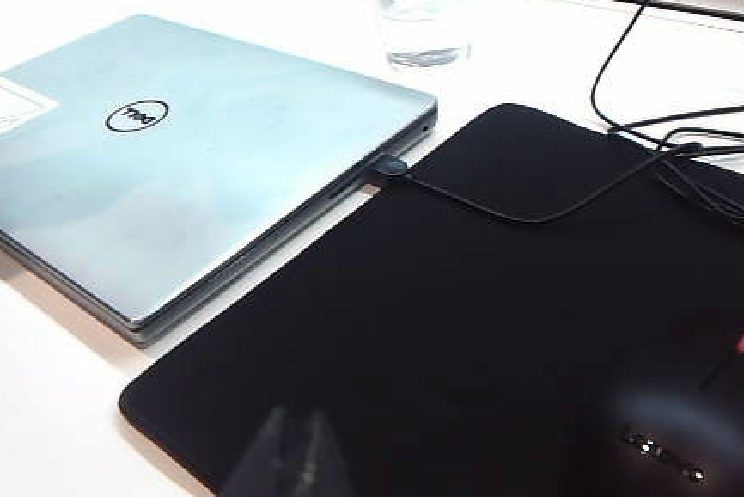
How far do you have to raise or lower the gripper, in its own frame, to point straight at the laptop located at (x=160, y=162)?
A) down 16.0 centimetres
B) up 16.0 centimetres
A)
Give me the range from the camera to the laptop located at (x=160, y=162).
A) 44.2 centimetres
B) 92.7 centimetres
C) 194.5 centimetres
A)
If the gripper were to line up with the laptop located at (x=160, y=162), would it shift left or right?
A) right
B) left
B)
